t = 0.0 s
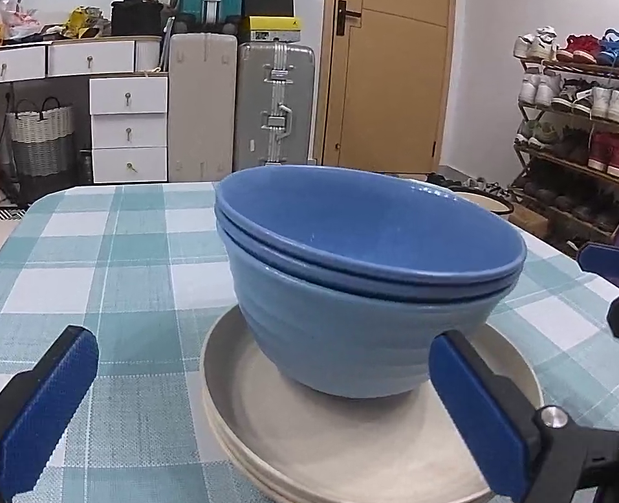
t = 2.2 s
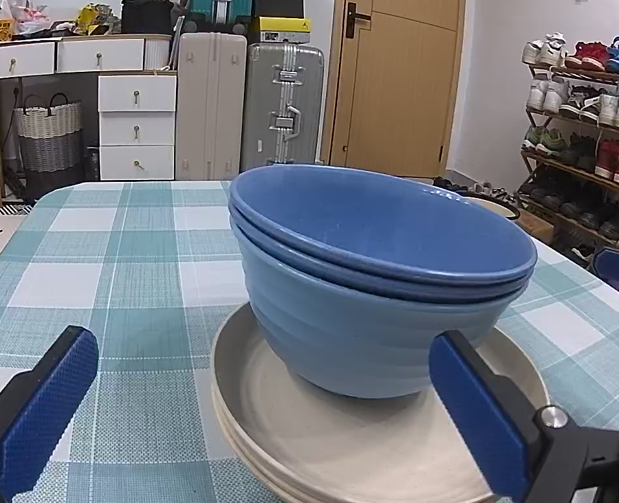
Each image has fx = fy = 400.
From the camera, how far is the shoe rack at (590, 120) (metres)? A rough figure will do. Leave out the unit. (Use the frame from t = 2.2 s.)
1.6
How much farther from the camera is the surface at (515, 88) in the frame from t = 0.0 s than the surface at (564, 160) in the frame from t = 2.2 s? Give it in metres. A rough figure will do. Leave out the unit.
0.5
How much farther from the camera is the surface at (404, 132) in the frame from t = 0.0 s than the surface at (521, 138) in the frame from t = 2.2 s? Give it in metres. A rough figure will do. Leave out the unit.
0.5
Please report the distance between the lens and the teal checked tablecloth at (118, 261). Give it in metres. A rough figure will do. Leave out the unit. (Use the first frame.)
0.4
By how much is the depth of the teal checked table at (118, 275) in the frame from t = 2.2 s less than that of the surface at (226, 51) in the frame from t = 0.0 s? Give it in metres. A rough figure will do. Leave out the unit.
1.4
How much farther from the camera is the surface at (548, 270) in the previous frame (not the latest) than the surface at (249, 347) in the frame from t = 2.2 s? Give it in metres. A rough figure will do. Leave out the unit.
0.2
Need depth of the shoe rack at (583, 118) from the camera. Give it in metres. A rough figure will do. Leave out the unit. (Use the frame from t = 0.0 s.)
1.6
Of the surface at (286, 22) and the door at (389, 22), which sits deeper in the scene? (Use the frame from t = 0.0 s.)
door at (389, 22)
